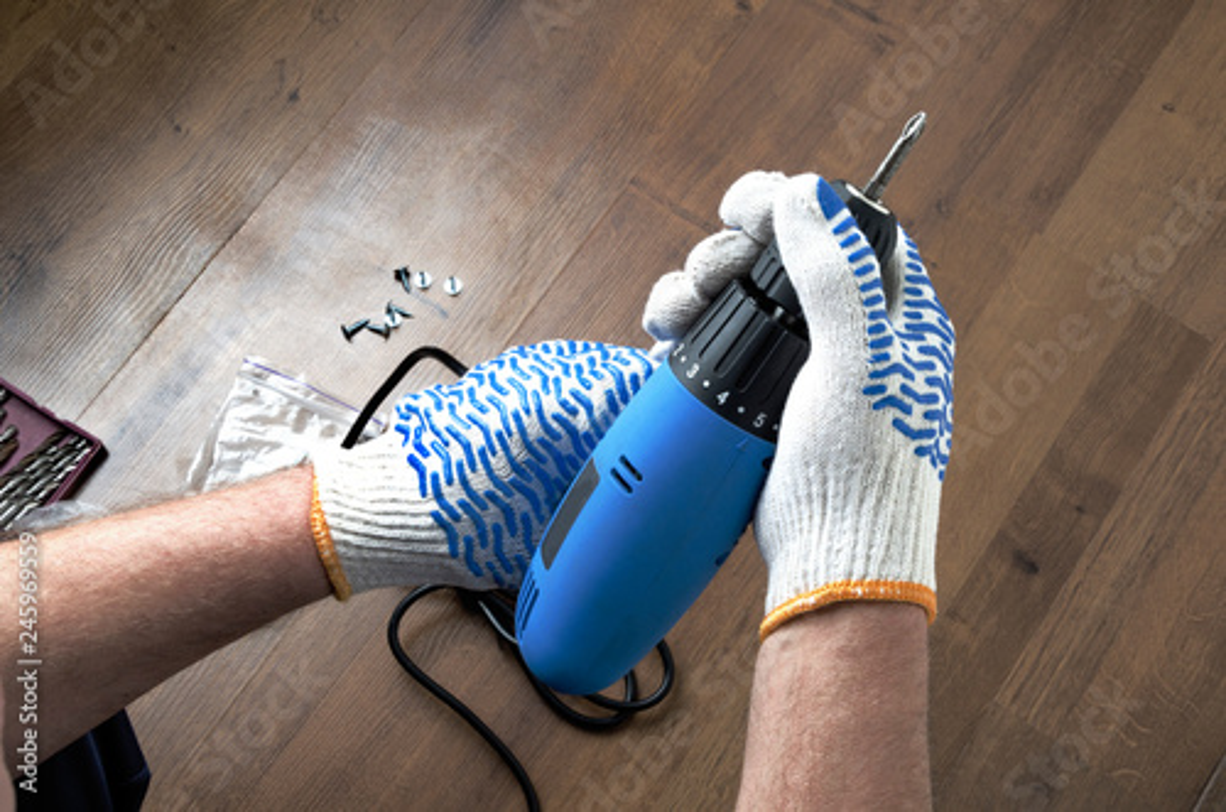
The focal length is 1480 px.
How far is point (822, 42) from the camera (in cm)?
100.0
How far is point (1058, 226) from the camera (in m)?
0.967
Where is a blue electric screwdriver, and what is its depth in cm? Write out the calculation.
Pixel: (677, 472)
Edge pixels: (545, 678), (918, 114)
Size in pixels = √((918 - 545)² + (678 - 114)²) = 676 px
Real size ≈ 31.1 cm
Distance = focal length × real size / size in pixels = 1480 × 31.1 / 676 = 68.1 cm
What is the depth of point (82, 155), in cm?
97.7
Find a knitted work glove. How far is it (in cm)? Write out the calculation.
Pixel: (842, 403)
Edge pixels: (798, 177), (881, 599)
Size in pixels = √((881 - 798)² + (599 - 177)²) = 430 px
Real size ≈ 19.3 cm
Distance = focal length × real size / size in pixels = 1480 × 19.3 / 430 = 66.4 cm
